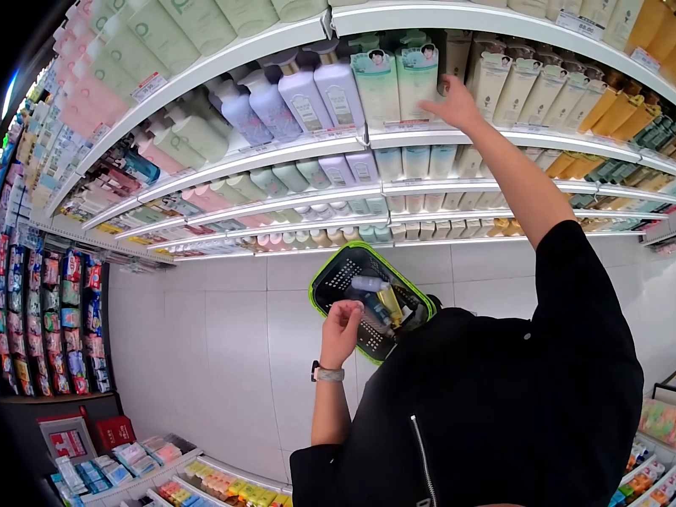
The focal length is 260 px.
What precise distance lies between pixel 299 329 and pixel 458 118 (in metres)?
1.581

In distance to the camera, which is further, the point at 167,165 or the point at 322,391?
the point at 167,165

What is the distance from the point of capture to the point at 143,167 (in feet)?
2.144

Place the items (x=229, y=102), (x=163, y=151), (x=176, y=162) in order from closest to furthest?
(x=229, y=102)
(x=163, y=151)
(x=176, y=162)

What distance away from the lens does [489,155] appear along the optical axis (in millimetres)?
347

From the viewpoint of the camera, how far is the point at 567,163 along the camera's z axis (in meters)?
0.526

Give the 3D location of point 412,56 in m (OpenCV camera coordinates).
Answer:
(0.114, -0.340, 0.337)

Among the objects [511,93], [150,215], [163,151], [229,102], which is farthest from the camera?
[150,215]

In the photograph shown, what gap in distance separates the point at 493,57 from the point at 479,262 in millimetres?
1156

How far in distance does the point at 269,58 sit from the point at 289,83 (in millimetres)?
69

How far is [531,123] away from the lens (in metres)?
0.417

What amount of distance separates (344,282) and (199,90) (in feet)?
3.604

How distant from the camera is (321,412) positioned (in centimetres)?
43.8

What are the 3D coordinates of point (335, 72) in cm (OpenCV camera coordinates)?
(-1.7, -33.4, 39.5)

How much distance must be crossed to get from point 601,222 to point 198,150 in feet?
6.139

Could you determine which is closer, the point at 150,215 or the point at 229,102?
the point at 229,102

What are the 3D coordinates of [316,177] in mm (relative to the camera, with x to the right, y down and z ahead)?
(-69, -233, 778)

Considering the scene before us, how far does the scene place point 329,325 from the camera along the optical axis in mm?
502

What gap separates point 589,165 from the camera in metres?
0.508

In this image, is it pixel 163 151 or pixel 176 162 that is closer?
pixel 163 151

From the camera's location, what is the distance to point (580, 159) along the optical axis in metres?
0.496

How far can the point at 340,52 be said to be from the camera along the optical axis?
1.201 feet

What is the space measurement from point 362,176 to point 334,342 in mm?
515
